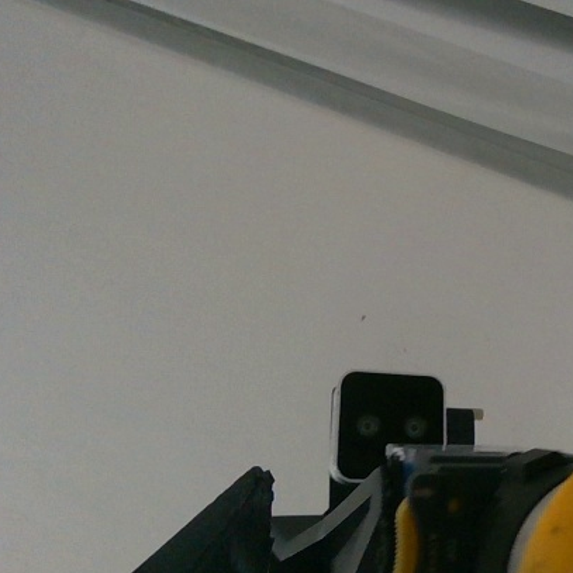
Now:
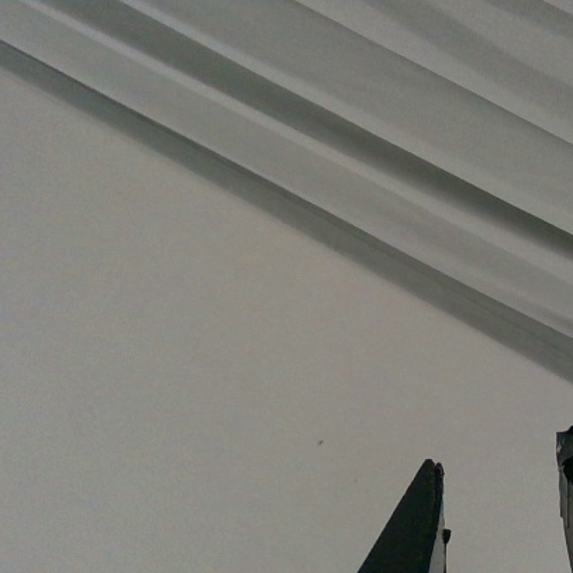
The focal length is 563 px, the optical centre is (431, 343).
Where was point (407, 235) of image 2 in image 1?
[417, 79]
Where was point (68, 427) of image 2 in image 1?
[116, 338]
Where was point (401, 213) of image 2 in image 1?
[406, 49]
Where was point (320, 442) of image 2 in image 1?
[362, 318]
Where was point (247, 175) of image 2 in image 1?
[234, 44]
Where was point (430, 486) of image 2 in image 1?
on the gripper
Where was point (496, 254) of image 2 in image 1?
[518, 79]
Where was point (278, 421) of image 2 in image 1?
[316, 303]
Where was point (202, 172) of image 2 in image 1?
[186, 49]
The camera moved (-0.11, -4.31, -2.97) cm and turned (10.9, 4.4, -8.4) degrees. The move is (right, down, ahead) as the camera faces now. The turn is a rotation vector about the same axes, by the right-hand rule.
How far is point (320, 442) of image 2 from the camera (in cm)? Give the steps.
In image 1: (362, 318)
Lens distortion: small
Corrected for the turn = (362, 318) rotated by (-10.9, -4.4, 8.4) degrees = (313, 412)
Parallax in y = 412 − 442 = -30 px
Pixels from centre = 412 − 343 = 69 px
Depth = (focal length × move down − pixels from centre × move ahead) ÷ parallax = (563 × (-4.31) − 69 × (-2.97)) ÷ (-30) = (-2426.53 − (-204.93)) ÷ (-30) = -2221.6 ÷ (-30) = 74.1 cm
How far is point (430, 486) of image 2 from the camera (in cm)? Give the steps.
In image 1: it moves with the camera, so can't triangulate
Depth ≈ 8.8 cm
